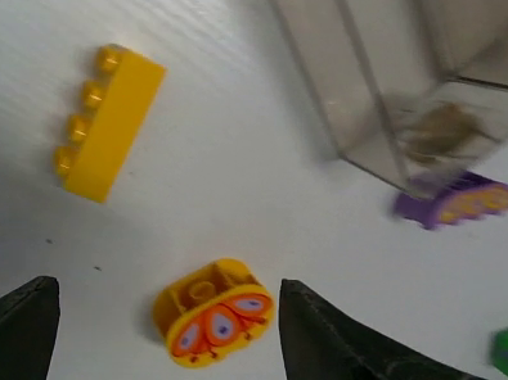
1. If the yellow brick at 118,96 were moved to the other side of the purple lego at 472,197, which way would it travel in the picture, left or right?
right
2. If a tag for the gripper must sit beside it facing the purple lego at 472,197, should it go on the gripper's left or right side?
right
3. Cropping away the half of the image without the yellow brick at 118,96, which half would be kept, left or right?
left
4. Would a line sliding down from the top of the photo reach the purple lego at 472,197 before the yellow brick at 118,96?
no
